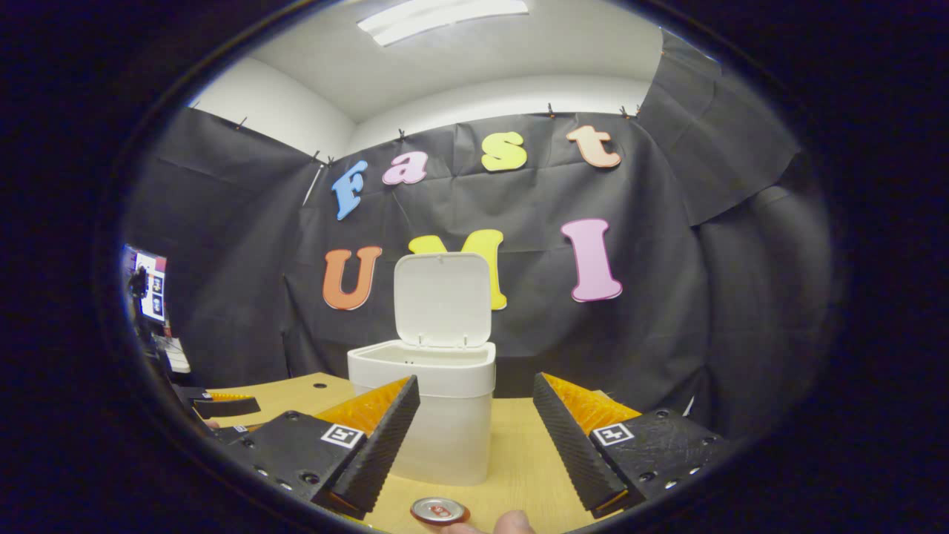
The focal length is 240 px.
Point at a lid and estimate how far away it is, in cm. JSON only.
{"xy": [442, 279], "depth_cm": 44.8}
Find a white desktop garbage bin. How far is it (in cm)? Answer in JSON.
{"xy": [442, 351], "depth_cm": 42.6}
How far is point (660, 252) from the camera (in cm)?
60.1
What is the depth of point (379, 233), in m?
0.91
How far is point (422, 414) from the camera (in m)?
0.25
